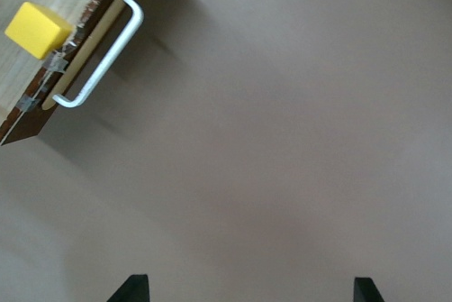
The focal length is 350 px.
I'm trying to aim at the block — tell me the sideways and up/down shift. (in inches) Round it. Spell it out.
Left by eleven inches, up by seven inches.

How far is the handle from the end effector fingertips? (in inches) Round it. Spell it out.
Sixteen inches.

The block: how far in front of the fingers, along the direction the hand points? (in inches) Round it. Spell it out.
Eleven inches.

